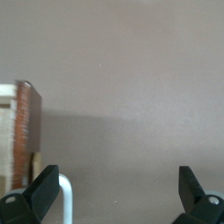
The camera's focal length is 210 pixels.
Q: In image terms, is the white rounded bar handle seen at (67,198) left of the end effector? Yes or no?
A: yes
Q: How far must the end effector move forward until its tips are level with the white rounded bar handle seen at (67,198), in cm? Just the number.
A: 14.9
